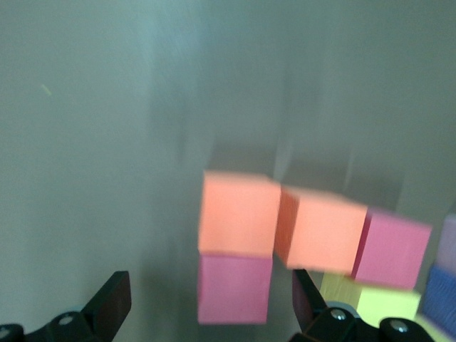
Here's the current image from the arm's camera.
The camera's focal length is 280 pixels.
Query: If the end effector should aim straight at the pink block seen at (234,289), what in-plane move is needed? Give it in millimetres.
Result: right 15, down 41
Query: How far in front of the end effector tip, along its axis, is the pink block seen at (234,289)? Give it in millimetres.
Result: 52
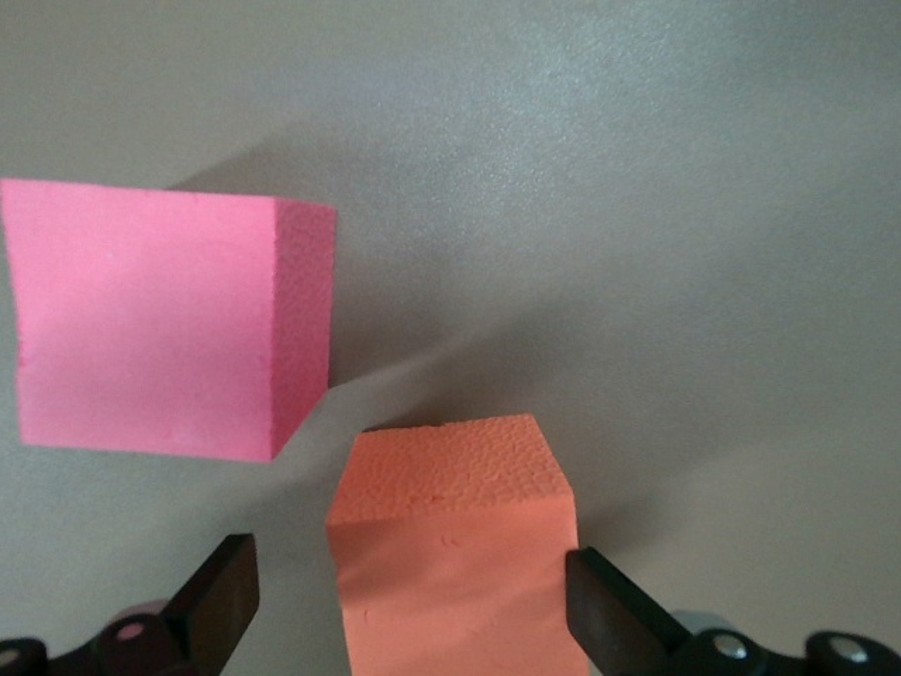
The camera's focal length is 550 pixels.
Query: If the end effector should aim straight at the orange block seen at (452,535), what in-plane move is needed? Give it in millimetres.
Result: right 10, up 17
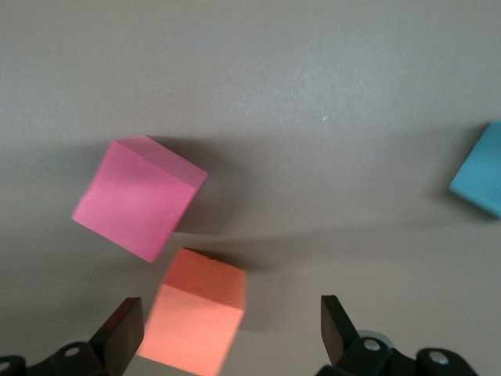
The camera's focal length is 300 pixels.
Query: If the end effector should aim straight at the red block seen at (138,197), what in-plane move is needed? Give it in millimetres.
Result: left 61, up 51
